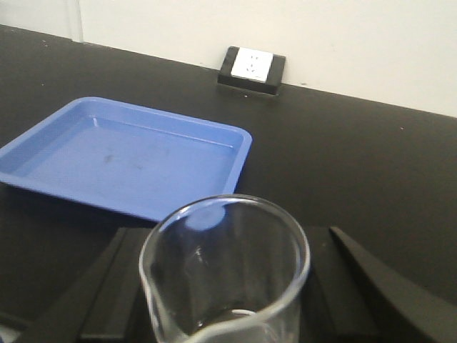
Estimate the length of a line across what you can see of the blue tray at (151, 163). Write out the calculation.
Actual span ~ 32.4 cm
Endpoints: (20, 135), (235, 182)
Span in the image = sqrt((235 - 20)**2 + (182 - 135)**2) = 220 px
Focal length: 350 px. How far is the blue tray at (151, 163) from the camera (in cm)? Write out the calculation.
Distance from the camera = focal length * actual span / span in the image = 350 * 32.4 / 220 = 51.5 cm
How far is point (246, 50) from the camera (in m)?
0.874
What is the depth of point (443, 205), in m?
0.553
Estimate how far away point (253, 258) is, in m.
0.123
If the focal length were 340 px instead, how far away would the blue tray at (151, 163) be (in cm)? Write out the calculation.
Distance from the camera = focal length * actual span / span in the image = 340 * 32.4 / 220 = 50.1 cm
